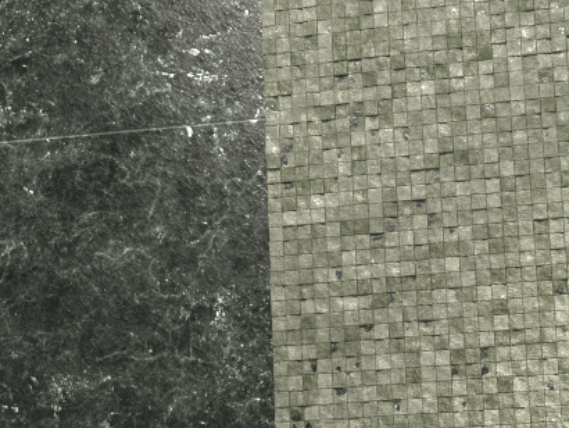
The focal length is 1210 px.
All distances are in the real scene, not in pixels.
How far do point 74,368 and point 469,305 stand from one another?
0.57 metres

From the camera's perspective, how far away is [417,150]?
1645mm

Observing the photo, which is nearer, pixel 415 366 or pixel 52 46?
pixel 415 366

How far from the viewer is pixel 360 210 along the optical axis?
5.45 feet

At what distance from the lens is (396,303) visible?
1.63 metres

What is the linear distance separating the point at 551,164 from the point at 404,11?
0.30m

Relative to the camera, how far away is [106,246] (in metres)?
1.79

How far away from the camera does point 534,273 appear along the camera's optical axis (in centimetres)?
157

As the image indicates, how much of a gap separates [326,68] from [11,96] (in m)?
0.48

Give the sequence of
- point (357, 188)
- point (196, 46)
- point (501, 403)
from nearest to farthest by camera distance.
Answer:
point (501, 403)
point (357, 188)
point (196, 46)

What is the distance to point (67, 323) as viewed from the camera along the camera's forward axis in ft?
5.88

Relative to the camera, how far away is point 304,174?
1.70 m

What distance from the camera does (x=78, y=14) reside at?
186cm

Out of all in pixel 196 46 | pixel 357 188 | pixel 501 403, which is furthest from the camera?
pixel 196 46

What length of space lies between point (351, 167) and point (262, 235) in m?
0.16

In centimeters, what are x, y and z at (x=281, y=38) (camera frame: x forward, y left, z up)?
(174, 0, 25)

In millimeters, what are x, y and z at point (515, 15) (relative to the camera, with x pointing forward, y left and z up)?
(1625, -312, 270)

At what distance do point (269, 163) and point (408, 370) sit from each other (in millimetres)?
349

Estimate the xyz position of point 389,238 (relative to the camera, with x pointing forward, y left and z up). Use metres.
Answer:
(1.64, -0.14, -0.03)

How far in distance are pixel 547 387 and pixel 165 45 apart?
732 millimetres

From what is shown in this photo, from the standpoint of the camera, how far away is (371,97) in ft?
5.51

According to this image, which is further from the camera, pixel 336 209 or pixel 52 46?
pixel 52 46

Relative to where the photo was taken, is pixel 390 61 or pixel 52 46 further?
pixel 52 46
